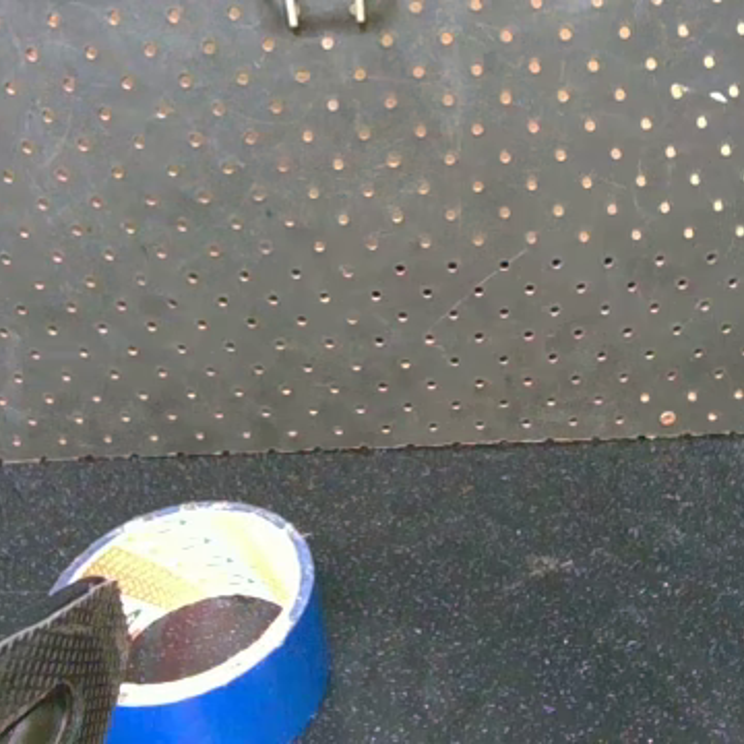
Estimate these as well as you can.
| hand move to the blue tape roll (cm; count left and down and forward as positive) | (5.8, 11.8, 6.5) |
